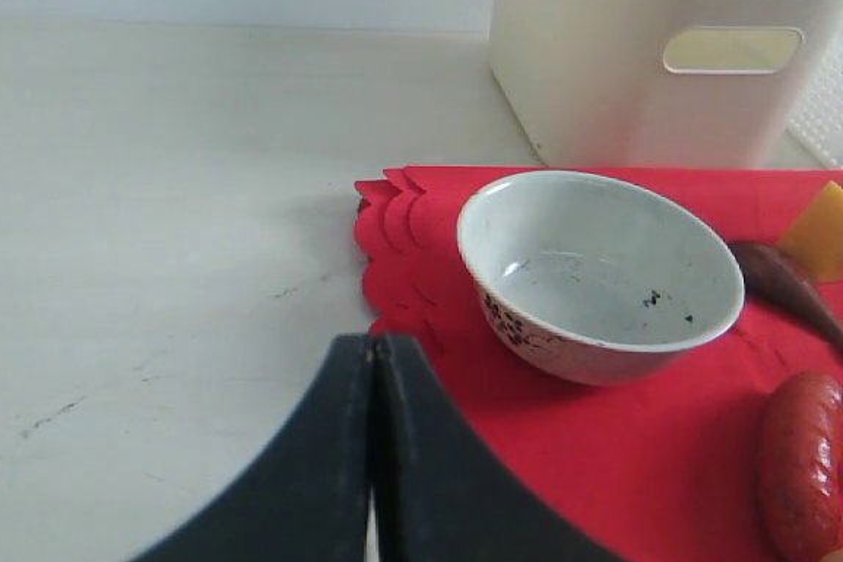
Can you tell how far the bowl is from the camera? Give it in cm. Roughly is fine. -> 37 centimeters
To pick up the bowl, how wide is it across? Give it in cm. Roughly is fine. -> 11 centimeters
